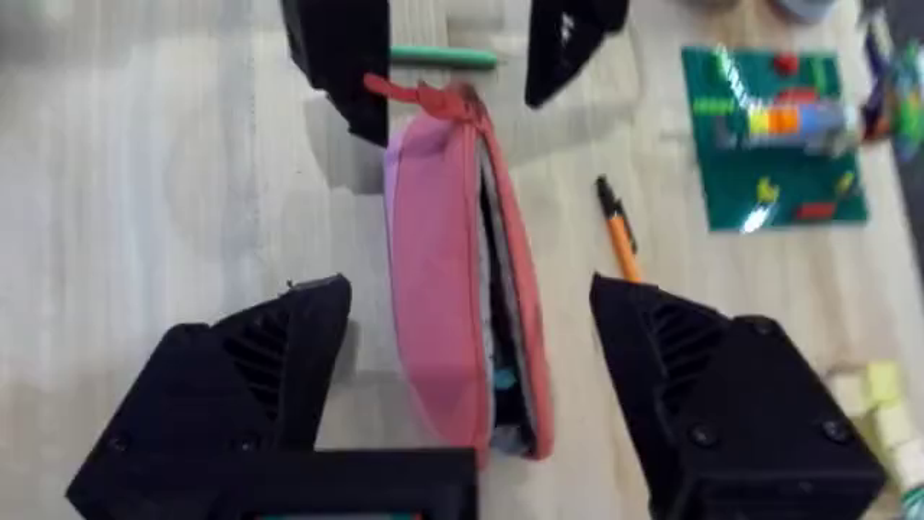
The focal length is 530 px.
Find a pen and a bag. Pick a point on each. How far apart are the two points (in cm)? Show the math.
Pen: at (614, 211), depth ≈ 39.9 cm
Bag: at (464, 273), depth ≈ 27.1 cm
Difference across the image ≈ 12.0 cm
Depth difference = 39.9 - 27.1 = 12.8 cm
Straight-line distance = √(difference across the image² + depth difference²) = √(12.0² + 12.8²) = 17.5 cm
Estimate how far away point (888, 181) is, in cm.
47.5
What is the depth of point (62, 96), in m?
0.33
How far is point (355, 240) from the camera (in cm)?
36.1
